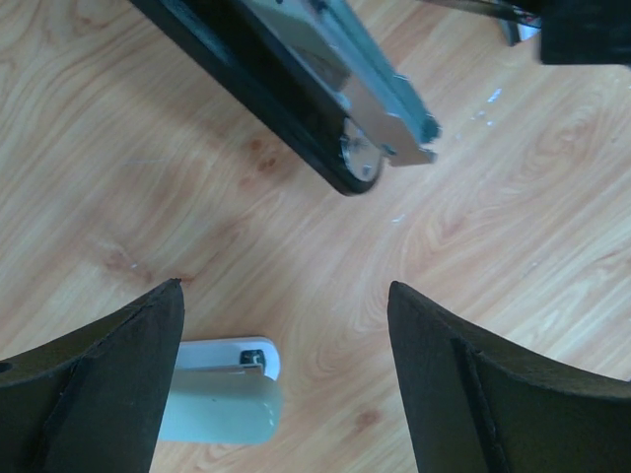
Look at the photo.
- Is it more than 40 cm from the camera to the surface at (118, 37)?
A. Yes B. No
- B. No
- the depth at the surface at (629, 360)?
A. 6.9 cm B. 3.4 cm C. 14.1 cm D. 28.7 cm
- D. 28.7 cm
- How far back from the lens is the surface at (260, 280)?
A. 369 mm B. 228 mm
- B. 228 mm
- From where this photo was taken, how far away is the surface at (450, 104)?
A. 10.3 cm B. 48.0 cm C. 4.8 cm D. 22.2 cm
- D. 22.2 cm
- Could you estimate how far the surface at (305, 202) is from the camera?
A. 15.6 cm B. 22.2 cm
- B. 22.2 cm
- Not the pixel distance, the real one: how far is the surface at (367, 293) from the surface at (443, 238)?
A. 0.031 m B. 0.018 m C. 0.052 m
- C. 0.052 m
